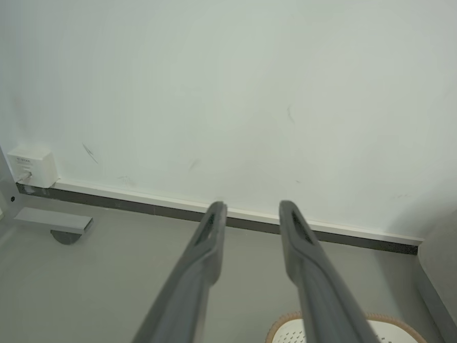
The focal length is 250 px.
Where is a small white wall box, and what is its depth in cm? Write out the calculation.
Position in the image: (31, 166)
Endpoints: (27, 146), (38, 187)
Size in pixels = sqrt((38 - 27)^2 + (187 - 146)^2) = 42 px
Physical size ≈ 10.8 cm
Depth = focal length * physical size / size in pixels = 250 * 10.8 / 42 = 64.3 cm
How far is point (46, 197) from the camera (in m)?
0.717
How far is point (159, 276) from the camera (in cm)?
60.2
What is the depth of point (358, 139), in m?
0.605
